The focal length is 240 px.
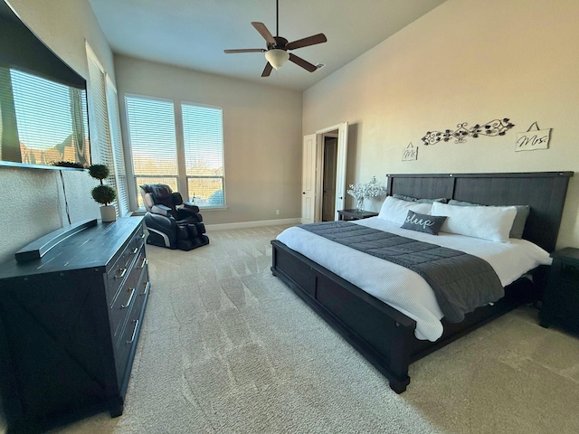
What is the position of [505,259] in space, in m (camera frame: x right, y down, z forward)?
(1.83, 0.36, 2.00)

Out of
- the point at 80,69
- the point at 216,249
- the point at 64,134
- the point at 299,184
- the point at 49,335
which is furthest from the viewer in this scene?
the point at 299,184

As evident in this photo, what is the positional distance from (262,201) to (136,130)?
9.67 ft

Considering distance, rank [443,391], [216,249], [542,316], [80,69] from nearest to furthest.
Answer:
[443,391] < [542,316] < [80,69] < [216,249]

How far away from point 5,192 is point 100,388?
3.75 ft

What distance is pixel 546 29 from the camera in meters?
2.22

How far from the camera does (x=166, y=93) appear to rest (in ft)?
15.2

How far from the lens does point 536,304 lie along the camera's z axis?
234cm

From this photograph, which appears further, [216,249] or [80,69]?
[216,249]

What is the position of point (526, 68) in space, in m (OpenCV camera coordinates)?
(2.38, -1.50, 2.37)

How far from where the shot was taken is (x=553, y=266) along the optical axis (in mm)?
2045

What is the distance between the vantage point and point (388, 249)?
208 centimetres

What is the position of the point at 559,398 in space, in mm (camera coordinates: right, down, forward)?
(1605, 1078, 1399)

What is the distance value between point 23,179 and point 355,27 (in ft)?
13.4

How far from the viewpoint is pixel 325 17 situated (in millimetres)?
3158

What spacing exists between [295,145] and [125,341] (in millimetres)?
5413

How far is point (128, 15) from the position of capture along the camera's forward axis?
10.3 feet

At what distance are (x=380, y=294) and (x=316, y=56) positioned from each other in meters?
4.27

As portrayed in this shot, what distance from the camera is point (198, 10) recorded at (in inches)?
119

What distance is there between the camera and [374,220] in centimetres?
337

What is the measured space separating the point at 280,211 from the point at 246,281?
3449 millimetres

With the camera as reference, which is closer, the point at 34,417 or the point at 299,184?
the point at 34,417

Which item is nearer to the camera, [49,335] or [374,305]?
[49,335]
